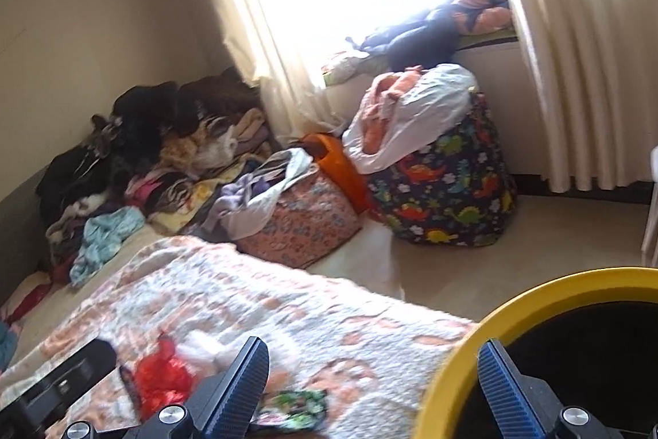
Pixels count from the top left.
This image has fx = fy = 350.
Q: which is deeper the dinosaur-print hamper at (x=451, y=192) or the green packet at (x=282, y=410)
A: The dinosaur-print hamper.
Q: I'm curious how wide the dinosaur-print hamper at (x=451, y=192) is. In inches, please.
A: About 19.3 in.
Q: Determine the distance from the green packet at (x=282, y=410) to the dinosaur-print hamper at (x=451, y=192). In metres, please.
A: About 0.945 m.
